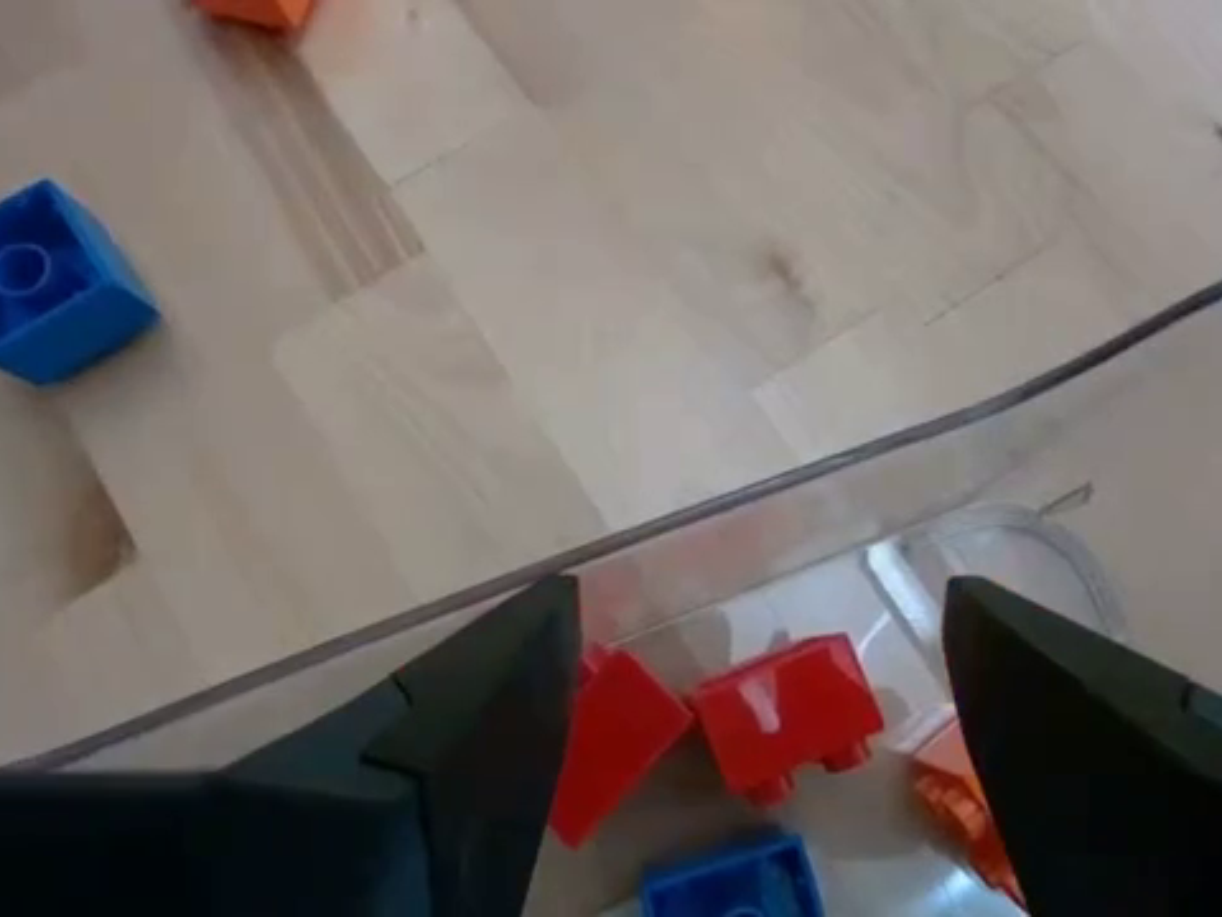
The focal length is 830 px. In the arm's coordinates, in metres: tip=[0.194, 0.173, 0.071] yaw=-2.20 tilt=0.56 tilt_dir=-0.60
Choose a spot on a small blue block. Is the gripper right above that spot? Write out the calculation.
Small blue block: at (49, 301)
Spot straight below the gripper: (736, 616)
Gap right in the picture ≈ -0.157 m
Gap up in the picture ≈ 0.069 m
Picture right, in the arm's axes = (cos(yaw), sin(yaw)) = (cos(-2.20), sin(-2.20)) = (-0.589, -0.808)
Picture up, in the arm's axes = (-sin(yaw), cos(yaw)) = (0.808, -0.589)
Move = gap right * picture right + gap up * picture up = -0.157 * (-0.589, -0.808) + 0.069 * (0.808, -0.589) = (0.148, 0.086) m
Target = tip + move = (0.194, 0.173) + (0.148, 0.086) = (0.342, 0.259) m
Length of the move = sqrt(0.148^2 + 0.086^2) = 0.171 m
Lined up (within 0.02 m)? 0.171 >= 0.02, so no
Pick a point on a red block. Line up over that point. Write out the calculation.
Red block: at (790, 714)
Spot straight below the gripper: (736, 616)
Gap right in the picture ≈ 0.009 m
Gap up in the picture ≈ -0.019 m
Picture right, in the arm's axes = (cos(yaw), sin(yaw)) = (cos(-2.20), sin(-2.20)) = (-0.589, -0.808)
Picture up, in the arm's axes = (-sin(yaw), cos(yaw)) = (0.808, -0.589)
Move = gap right * picture right + gap up * picture up = 0.009 * (-0.589, -0.808) + (-0.019) * (0.808, -0.589) = (-0.021, 0.004) m
Target = tip + move = (0.194, 0.173) + (-0.021, 0.004) = (0.173, 0.177) m
Length of the move = sqrt((-0.021)^2 + 0.004^2) = 0.021 m
Already lined up (within 0.02 m)? 0.021 >= 0.02, so no
